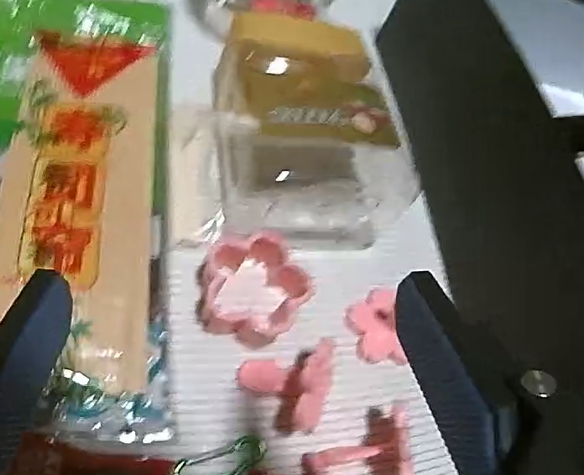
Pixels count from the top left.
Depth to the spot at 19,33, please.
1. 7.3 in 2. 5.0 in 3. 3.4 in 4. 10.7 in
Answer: 4. 10.7 in
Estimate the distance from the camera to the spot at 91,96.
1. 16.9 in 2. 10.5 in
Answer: 2. 10.5 in
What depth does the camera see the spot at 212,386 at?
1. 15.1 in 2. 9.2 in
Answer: 2. 9.2 in
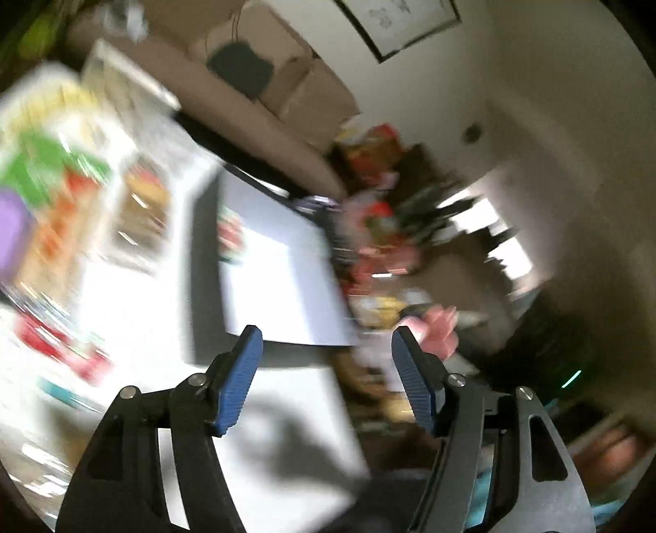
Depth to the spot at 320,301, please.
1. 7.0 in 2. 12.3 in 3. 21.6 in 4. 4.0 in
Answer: 3. 21.6 in
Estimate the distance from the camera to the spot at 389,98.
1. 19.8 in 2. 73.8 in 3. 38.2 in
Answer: 2. 73.8 in
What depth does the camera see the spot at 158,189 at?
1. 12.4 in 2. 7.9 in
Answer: 1. 12.4 in
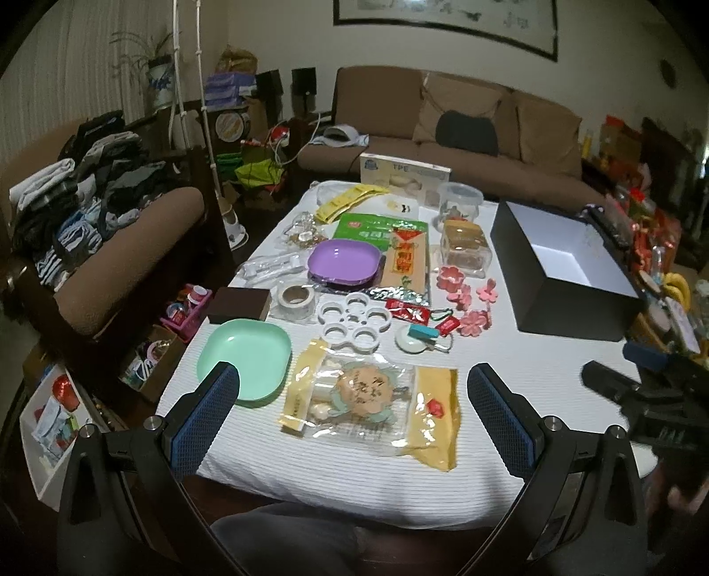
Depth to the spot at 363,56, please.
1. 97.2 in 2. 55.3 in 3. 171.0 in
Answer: 2. 55.3 in
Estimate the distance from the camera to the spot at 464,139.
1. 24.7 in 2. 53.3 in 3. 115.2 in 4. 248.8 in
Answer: 2. 53.3 in
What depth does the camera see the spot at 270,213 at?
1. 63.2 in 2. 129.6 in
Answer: 1. 63.2 in
